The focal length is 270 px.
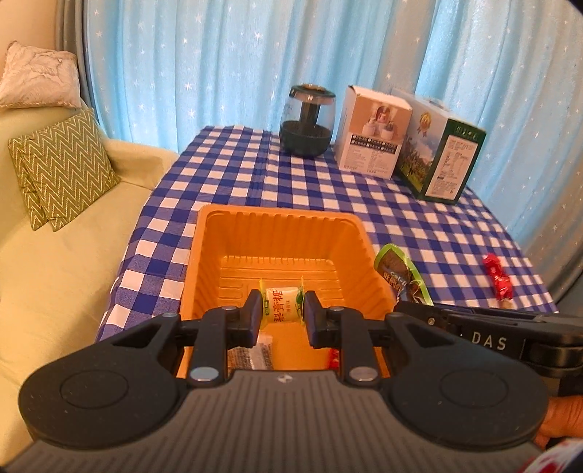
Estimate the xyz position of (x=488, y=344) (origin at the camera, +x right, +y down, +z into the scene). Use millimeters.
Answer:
(100, 56, 97)

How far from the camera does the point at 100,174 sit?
900 mm

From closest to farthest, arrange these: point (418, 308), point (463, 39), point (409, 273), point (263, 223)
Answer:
point (418, 308) → point (409, 273) → point (263, 223) → point (463, 39)

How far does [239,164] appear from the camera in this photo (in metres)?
0.560

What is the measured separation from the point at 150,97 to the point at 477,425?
1249mm

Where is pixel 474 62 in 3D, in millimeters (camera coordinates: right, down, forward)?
(573, -506, 552)

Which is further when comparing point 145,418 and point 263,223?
point 263,223

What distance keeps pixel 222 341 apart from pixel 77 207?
1071mm

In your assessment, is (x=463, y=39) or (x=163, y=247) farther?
(x=463, y=39)

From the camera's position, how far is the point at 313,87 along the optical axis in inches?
22.21

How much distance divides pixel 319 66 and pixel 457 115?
460 mm

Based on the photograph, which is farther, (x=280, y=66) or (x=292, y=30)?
(x=280, y=66)

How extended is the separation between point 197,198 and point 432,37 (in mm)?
839

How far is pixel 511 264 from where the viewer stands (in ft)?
1.441

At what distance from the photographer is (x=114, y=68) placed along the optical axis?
877mm

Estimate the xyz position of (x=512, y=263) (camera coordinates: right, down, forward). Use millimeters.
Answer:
(507, 74, 442)

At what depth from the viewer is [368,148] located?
0.576m

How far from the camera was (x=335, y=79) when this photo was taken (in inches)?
30.86

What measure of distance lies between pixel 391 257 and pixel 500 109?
899mm

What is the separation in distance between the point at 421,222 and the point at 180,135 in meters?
0.946

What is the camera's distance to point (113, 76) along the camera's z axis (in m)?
0.901

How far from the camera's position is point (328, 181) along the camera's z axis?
562 mm

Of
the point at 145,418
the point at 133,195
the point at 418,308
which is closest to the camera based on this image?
the point at 145,418
